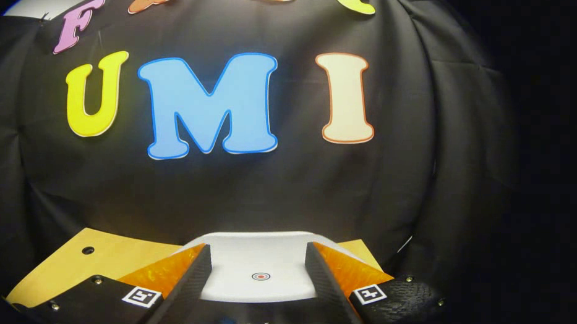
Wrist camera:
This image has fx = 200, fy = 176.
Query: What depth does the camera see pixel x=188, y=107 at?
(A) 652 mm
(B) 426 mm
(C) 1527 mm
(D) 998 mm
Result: B
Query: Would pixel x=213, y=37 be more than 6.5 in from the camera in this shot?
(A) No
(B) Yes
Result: B
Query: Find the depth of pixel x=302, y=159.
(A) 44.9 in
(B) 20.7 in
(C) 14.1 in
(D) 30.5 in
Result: B
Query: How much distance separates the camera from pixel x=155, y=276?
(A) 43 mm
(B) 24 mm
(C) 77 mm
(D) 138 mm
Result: C
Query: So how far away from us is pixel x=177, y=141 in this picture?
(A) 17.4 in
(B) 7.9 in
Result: A
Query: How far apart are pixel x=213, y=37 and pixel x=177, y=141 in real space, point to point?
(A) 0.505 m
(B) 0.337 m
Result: B
